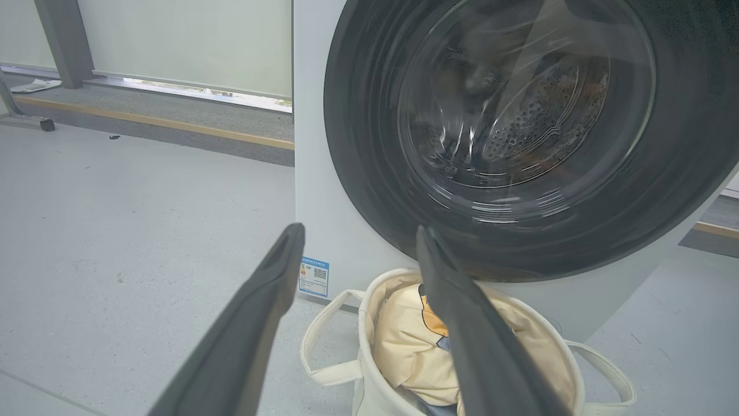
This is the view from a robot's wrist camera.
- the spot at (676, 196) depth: 0.33 m
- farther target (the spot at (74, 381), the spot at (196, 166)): The spot at (196, 166)
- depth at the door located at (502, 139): 0.42 m
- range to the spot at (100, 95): 1.46 m
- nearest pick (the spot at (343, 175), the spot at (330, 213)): The spot at (343, 175)
